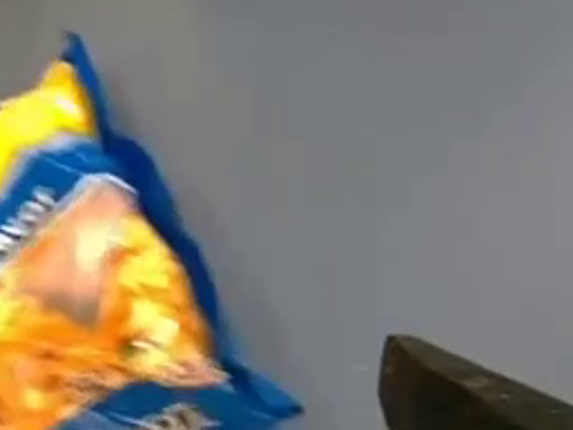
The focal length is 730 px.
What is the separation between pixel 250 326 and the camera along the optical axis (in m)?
0.16

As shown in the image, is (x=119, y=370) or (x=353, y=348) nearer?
(x=119, y=370)

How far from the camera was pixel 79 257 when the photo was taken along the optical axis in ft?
0.45

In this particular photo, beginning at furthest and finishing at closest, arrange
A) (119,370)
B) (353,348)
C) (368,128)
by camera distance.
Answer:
(368,128) > (353,348) > (119,370)

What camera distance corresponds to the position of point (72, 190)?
5.80 inches

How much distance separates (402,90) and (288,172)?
0.104 ft

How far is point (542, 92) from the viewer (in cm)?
16.9

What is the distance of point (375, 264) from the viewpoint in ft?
0.52

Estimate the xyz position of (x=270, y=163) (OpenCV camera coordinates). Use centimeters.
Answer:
(-0.4, -1.2, 17.6)

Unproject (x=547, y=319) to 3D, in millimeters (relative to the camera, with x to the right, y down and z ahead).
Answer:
(46, 19, 145)

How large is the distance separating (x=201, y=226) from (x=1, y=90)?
90mm

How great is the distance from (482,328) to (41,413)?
84 millimetres

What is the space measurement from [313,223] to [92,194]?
49 millimetres

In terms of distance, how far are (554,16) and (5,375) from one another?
14.0 centimetres

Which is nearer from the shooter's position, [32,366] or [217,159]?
[32,366]

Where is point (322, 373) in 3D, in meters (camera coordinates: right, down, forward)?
(0.006, 0.031, 0.148)

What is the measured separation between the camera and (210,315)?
15.6cm

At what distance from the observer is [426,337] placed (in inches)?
5.80

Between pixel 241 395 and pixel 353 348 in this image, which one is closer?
pixel 241 395

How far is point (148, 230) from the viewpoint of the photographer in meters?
0.14

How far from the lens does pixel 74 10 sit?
0.736ft

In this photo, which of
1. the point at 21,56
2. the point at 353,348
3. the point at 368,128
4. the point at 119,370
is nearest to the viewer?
the point at 119,370
